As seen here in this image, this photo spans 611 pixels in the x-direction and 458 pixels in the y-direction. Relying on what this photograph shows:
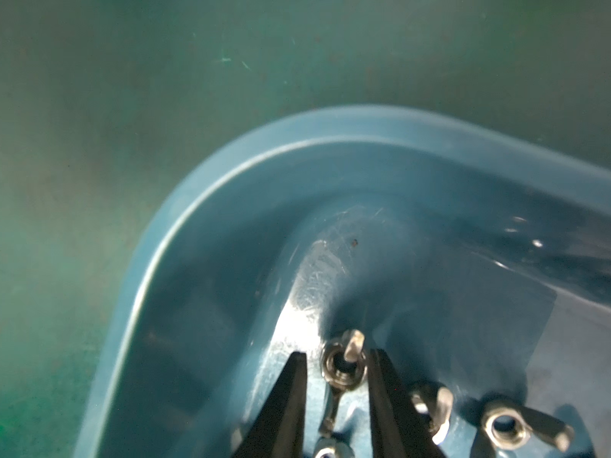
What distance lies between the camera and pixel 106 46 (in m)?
0.140

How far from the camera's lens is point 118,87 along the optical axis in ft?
0.457

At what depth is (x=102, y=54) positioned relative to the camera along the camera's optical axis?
0.461ft

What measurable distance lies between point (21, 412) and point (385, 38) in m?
0.276

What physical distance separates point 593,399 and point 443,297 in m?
0.064

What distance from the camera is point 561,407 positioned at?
3.77 inches

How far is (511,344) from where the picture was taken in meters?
0.099

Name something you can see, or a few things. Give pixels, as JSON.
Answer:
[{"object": "storage box", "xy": [230, 171]}]

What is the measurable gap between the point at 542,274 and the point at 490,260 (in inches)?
0.75

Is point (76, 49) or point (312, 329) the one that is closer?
point (312, 329)

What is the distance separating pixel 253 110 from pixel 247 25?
37mm

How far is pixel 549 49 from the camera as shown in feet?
0.307

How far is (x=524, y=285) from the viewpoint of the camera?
0.318 ft

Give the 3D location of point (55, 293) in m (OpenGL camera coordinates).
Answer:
(-0.141, -0.034, -0.153)

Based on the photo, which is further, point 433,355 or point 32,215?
point 32,215

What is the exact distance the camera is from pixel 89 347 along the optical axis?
0.491ft

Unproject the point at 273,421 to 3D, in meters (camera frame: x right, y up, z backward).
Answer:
(-0.009, -0.048, -0.070)

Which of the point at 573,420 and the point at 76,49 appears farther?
the point at 76,49
